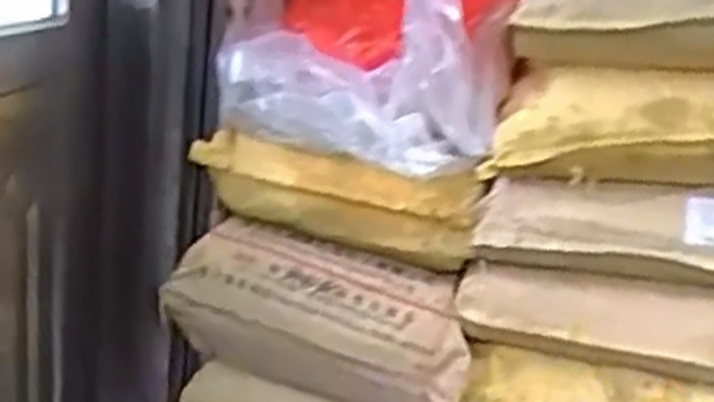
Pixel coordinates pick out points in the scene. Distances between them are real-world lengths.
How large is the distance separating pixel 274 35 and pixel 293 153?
6.81 inches

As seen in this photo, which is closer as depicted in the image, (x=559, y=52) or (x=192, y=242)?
(x=559, y=52)

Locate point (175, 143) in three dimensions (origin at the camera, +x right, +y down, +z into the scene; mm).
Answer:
(-276, -87, 1418)

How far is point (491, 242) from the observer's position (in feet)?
4.199

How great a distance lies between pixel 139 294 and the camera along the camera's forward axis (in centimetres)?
147.3

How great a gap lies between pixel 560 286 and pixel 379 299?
26.4 centimetres

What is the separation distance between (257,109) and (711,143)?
60.5 cm

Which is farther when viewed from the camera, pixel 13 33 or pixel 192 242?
pixel 192 242

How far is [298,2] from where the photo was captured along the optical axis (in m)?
1.474

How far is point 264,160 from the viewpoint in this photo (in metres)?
1.373

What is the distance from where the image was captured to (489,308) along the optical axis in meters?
1.330

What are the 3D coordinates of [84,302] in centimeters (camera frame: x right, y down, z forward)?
(-43.5, 16.2, 148.4)

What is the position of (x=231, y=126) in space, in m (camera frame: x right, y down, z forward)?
(-0.185, -0.110, 1.381)

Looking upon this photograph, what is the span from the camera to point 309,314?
1.385 metres

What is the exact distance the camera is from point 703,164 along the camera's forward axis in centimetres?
117.5

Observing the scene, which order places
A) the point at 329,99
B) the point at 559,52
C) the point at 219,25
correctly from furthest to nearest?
the point at 219,25 > the point at 329,99 > the point at 559,52

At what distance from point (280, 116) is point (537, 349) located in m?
0.492

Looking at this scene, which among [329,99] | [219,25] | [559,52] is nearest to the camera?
[559,52]

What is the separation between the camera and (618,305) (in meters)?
1.264

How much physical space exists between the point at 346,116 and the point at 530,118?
11.13 inches

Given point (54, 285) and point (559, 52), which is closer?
point (559, 52)

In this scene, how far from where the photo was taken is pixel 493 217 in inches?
50.09

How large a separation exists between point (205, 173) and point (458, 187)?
1.232 ft
